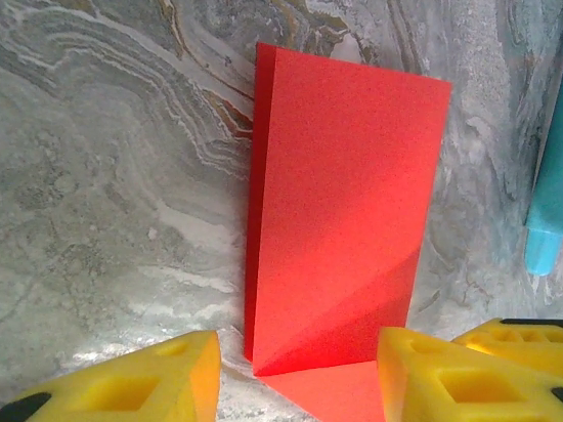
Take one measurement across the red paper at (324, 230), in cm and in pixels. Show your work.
True span ≈ 11.9 cm
Endpoints: (293, 400), (355, 65)
Span in pixels = √((355 - 293)² + (400 - 65)²) = 341 px
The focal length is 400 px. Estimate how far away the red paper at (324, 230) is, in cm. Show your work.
Depth = focal length · true span / span in pixels = 400 · 11.9 / 341 = 14.0 cm
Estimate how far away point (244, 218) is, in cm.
12.3
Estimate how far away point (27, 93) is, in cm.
7.9
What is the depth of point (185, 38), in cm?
10.0
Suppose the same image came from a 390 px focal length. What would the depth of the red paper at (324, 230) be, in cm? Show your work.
Depth = focal length · true span / span in pixels = 390 · 11.9 / 341 = 13.6 cm
